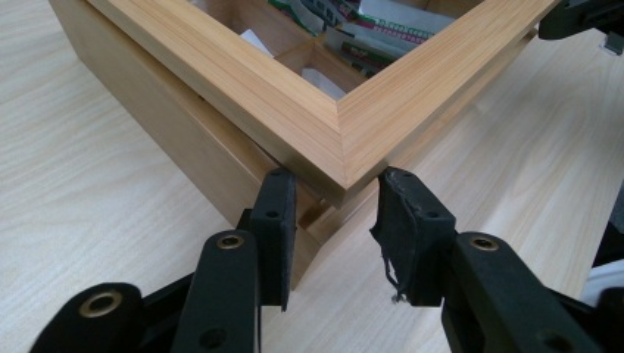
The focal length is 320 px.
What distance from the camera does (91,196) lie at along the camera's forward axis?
18.1 cm

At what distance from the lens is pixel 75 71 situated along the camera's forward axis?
22.5 cm

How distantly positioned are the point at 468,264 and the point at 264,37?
178mm

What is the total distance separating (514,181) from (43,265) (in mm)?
303

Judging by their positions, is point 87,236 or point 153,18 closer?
point 153,18

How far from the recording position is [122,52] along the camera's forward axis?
0.486 feet

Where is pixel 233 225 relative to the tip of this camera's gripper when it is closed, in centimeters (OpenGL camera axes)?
(-5.5, -2.1, -6.9)

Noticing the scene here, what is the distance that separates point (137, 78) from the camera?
15.6 centimetres

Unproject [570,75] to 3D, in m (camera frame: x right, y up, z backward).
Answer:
(0.271, 0.106, -0.332)

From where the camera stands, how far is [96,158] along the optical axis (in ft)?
0.634

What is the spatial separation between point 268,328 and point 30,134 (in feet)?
0.608

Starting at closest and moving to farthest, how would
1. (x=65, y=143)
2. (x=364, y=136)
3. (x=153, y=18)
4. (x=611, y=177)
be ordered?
(x=364, y=136) → (x=153, y=18) → (x=65, y=143) → (x=611, y=177)

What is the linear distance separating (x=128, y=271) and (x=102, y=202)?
45 millimetres

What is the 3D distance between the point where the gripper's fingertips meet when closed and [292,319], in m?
0.087

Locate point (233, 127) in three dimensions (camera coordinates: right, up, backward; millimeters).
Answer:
(-28, 18, -115)

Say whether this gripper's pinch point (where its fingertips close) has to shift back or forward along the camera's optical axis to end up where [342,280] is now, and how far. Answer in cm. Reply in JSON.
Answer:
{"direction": "forward", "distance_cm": 6.7}

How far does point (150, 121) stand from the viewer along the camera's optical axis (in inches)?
7.27

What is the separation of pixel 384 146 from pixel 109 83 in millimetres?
199

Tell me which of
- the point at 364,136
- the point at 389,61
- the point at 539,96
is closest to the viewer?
the point at 364,136

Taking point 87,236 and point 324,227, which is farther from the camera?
point 87,236

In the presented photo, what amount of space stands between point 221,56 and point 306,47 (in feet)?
0.262

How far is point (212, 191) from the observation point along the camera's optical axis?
17.3cm

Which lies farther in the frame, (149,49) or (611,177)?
(611,177)

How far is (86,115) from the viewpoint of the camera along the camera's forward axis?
20.8 centimetres

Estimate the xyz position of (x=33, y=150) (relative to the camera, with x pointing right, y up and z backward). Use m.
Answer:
(-0.166, 0.015, -0.189)

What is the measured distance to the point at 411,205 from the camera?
3.10 inches

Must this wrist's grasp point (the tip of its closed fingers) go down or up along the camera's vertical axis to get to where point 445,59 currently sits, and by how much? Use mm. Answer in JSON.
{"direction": "up", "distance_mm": 48}
